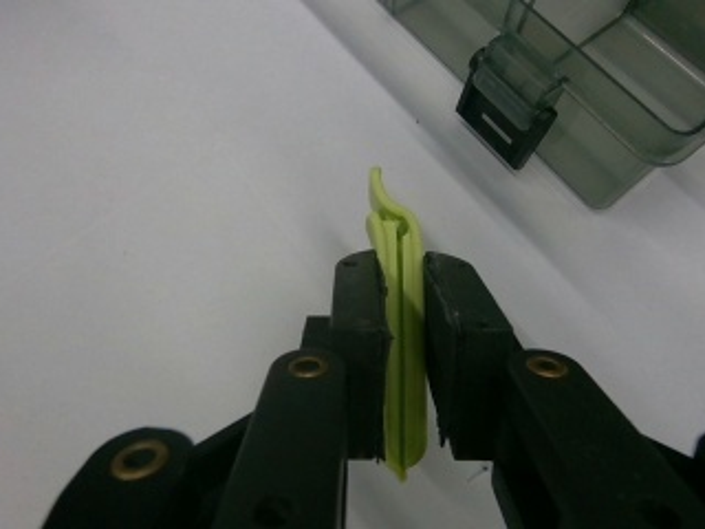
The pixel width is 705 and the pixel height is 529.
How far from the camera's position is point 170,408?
12.5 cm

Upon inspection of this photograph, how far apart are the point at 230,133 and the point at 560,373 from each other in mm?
122

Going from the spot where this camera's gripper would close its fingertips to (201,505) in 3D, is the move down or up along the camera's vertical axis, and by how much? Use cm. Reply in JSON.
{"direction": "down", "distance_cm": 2.3}

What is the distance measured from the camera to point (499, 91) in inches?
4.89

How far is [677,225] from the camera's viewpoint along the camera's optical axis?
0.136m

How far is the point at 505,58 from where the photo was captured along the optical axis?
119mm

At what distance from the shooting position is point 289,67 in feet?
0.525

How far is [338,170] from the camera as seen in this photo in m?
0.147

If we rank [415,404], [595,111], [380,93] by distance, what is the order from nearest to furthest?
[415,404] → [595,111] → [380,93]

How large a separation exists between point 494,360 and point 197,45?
0.148m

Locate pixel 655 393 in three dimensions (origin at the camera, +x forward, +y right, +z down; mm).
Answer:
(122, 79, 34)

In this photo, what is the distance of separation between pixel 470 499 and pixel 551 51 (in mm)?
109

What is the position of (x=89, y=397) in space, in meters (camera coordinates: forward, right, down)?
(0.126, -0.069, 0.035)

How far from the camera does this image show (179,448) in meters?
0.062

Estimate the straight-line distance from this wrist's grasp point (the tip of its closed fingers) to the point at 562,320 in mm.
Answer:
50

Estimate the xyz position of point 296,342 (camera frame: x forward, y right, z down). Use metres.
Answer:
(0.130, -0.015, 0.021)

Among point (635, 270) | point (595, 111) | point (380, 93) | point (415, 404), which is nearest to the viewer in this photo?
point (415, 404)

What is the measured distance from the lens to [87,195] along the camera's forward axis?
146 mm

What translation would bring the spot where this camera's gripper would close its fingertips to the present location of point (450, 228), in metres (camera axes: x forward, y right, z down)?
(0.027, 0.018, -0.019)

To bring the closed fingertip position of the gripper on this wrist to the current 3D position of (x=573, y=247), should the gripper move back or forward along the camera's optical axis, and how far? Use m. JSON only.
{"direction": "forward", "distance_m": 0.024}

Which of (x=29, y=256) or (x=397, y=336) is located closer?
(x=397, y=336)

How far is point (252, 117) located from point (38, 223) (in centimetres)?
7.2

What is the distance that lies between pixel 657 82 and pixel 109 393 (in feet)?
0.616

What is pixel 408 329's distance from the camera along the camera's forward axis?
3.60 inches

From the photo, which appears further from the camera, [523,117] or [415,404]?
[523,117]

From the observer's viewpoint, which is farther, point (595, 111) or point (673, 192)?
point (673, 192)
